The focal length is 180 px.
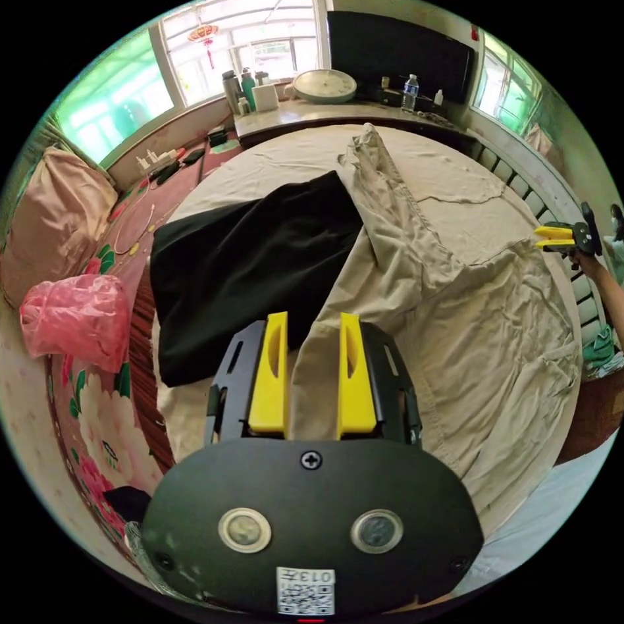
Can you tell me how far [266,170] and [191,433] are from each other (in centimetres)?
59.0

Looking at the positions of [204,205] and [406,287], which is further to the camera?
[204,205]

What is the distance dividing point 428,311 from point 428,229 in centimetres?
20.6

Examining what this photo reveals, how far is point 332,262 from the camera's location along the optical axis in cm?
22.4

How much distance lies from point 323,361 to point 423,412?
6.15 inches

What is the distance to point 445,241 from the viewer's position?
0.303m

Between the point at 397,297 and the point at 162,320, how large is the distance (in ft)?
1.073

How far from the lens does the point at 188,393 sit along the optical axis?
0.226m

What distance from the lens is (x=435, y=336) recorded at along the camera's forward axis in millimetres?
229

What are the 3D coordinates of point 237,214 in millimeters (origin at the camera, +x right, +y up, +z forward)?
(-121, 158, 262)

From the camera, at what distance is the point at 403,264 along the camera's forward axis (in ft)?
0.664

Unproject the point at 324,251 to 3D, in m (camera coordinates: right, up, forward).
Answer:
(0.016, 0.079, 0.234)

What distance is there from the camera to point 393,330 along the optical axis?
21.2 centimetres

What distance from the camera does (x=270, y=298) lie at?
210 mm

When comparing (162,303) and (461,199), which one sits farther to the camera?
(461,199)

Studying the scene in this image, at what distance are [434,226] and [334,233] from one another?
25.2 centimetres

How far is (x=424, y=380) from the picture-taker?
210 mm

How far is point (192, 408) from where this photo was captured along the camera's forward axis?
22.0 cm

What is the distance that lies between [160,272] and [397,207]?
1.541 ft

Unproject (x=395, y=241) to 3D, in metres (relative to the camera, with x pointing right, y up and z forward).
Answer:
(0.105, 0.090, 0.210)

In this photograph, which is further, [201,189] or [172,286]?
[201,189]
